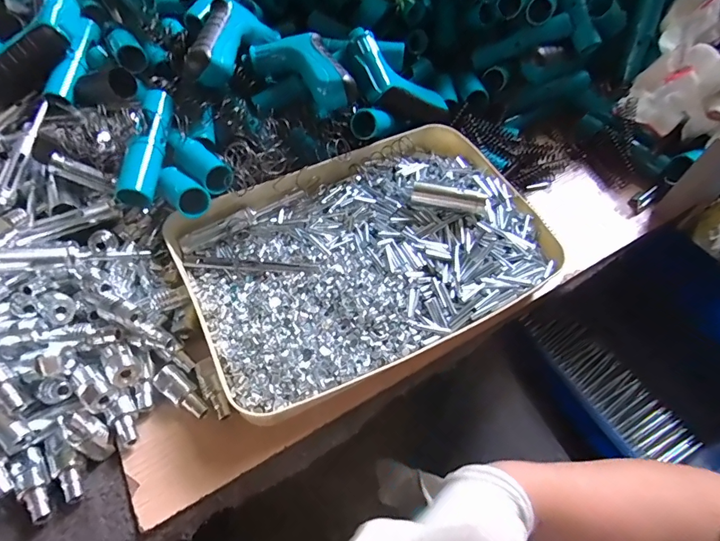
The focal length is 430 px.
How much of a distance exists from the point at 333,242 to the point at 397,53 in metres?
0.256

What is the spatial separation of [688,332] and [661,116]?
1.195 ft

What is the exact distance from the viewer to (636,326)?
0.721 m

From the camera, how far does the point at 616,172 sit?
522 mm

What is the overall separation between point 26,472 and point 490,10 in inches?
25.37

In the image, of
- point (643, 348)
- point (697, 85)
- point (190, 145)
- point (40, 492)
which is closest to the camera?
point (40, 492)

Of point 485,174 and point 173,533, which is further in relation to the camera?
point 485,174

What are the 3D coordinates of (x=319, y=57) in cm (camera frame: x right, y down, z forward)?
(-4.1, -21.8, 43.2)

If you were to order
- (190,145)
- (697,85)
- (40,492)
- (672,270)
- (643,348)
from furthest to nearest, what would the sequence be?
(643,348)
(672,270)
(697,85)
(190,145)
(40,492)

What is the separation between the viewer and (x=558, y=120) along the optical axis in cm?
56.1

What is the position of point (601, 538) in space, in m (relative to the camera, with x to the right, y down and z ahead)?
(0.166, 0.183, 0.295)

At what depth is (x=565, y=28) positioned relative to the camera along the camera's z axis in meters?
0.517

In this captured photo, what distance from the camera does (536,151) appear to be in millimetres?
515

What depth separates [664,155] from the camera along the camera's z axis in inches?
20.33

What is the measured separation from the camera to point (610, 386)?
2.246 feet

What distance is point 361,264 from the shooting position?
0.386 meters

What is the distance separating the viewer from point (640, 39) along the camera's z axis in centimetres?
54.4

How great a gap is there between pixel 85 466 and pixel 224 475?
0.103 meters

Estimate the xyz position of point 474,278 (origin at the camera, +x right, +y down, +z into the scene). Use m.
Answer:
(0.103, 0.007, 0.383)

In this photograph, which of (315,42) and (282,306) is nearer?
(282,306)

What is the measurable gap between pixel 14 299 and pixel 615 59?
27.84 inches

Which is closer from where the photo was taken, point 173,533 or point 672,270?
point 173,533

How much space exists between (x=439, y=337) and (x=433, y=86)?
33.2 centimetres
